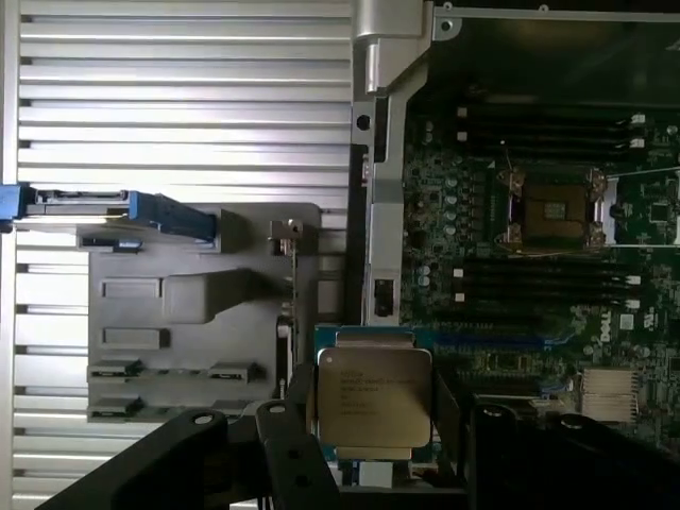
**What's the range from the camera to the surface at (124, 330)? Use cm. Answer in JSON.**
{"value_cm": 38.3}

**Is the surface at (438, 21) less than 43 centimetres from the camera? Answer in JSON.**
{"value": true}

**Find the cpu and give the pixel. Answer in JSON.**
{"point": [373, 395]}

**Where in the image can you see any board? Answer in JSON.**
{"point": [599, 323]}

